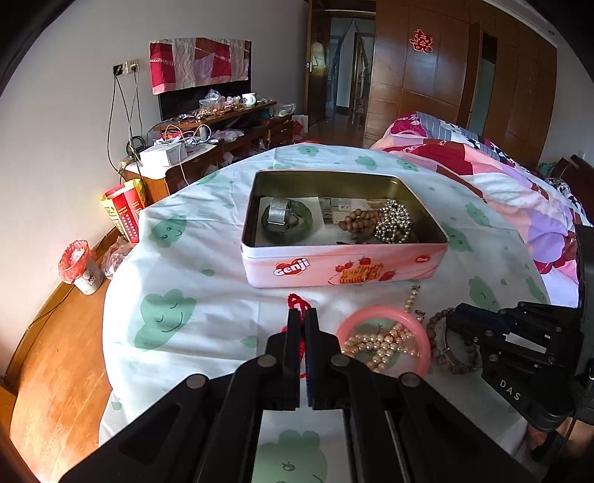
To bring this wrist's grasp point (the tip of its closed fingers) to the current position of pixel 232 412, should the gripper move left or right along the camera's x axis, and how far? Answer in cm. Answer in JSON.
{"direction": "left", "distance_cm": 1.8}

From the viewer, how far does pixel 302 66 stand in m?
2.199

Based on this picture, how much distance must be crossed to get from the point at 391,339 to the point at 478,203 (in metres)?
0.358

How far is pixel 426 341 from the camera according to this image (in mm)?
148

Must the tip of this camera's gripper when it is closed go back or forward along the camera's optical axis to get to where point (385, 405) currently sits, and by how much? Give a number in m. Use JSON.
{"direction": "back", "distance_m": 0.068}

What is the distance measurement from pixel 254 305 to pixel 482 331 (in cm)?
18.6

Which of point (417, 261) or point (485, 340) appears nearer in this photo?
point (485, 340)

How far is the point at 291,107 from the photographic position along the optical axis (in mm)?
1611

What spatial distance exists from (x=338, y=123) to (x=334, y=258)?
4.047 meters

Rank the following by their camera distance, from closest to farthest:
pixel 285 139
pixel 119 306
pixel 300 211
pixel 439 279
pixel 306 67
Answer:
pixel 119 306
pixel 439 279
pixel 300 211
pixel 285 139
pixel 306 67

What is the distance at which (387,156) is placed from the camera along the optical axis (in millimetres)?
443

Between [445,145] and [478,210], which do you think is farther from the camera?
[445,145]

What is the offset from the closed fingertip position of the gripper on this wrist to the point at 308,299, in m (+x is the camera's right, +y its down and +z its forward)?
(0.008, 0.002, 0.063)

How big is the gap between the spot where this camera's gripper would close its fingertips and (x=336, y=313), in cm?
6.4

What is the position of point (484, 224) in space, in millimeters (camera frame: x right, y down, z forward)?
(313, -53, 289)

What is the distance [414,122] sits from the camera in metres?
1.061

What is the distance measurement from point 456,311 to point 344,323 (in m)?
0.101

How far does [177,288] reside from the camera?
17.7 cm

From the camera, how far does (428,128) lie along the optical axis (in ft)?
3.284

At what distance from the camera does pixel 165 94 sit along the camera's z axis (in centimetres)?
89.0

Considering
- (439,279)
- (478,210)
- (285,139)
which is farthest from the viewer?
(285,139)

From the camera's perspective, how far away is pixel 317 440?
10.4cm

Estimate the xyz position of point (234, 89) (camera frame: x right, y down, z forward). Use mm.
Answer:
(-498, -1267, 1349)

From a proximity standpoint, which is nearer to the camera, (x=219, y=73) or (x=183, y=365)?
(x=183, y=365)

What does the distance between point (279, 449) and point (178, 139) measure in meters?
1.364

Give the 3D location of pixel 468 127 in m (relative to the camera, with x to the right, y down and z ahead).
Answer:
(1.940, -1.472, 1.757)

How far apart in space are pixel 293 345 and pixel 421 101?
313.5 cm
